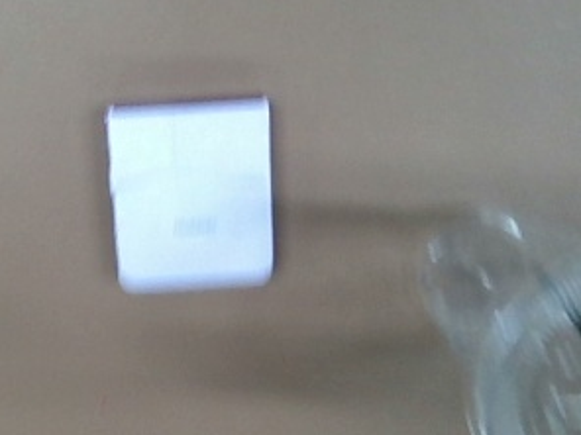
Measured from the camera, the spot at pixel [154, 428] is 15.6 inches away.
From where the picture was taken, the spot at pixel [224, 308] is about 15.2 inches away.
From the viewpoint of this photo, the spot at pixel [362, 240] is 15.2 inches away.
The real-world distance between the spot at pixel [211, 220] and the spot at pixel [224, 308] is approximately 1.9 inches.
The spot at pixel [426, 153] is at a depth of 15.0 inches.
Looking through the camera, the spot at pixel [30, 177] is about 14.1 inches away.
